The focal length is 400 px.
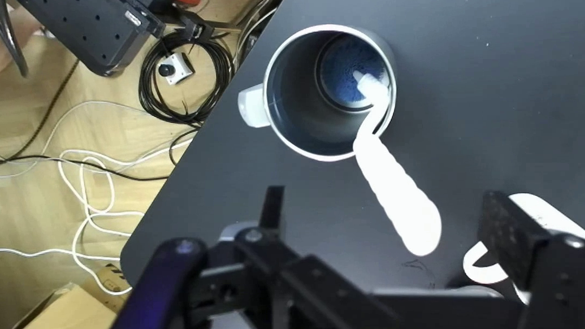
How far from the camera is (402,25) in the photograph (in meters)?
0.436

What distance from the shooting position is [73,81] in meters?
1.422

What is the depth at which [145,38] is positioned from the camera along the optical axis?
1.587 feet

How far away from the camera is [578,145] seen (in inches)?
16.98

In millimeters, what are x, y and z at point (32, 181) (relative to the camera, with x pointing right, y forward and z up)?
(-1003, 1587, -63)

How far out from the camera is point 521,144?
44.4 cm

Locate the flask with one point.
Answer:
(299, 94)

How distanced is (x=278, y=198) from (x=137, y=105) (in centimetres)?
136.4

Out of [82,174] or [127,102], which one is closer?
[127,102]

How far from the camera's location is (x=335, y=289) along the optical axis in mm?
87

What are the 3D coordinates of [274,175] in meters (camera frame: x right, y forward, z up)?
(-0.023, 0.523, -0.015)

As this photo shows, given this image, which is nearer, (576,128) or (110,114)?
(576,128)

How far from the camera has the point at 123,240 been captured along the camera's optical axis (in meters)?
1.570

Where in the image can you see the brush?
(396, 197)

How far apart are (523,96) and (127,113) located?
1.286m

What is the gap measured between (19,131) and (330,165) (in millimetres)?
1487

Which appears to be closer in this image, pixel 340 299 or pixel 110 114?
pixel 340 299

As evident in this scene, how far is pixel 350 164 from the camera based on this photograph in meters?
0.496

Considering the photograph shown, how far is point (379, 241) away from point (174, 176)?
0.963 ft
